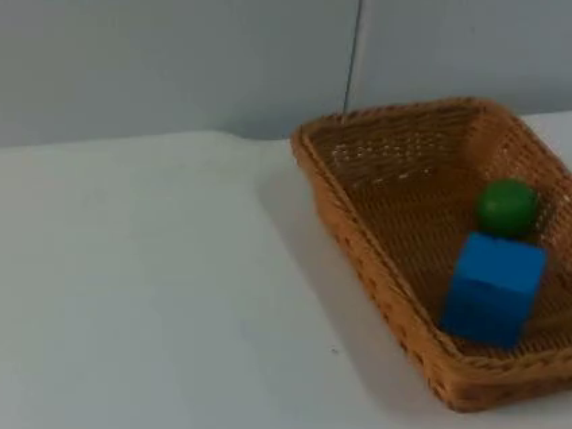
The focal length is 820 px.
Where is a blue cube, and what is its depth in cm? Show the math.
Position in the image: (498, 271)
Opposite edges: (479, 341), (507, 241)
Apparent size = √((507 - 479)² + (341 - 241)²) = 104 px
True size ≈ 6.8 cm
Depth = focal length × true size / apparent size = 820 × 6.8 / 104 = 53.6 cm
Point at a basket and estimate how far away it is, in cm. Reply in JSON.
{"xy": [398, 176], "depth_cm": 70.3}
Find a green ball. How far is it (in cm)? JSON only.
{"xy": [506, 203], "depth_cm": 61.7}
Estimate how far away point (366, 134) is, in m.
0.678
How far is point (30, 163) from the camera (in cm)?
74.9
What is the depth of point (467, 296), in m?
0.535
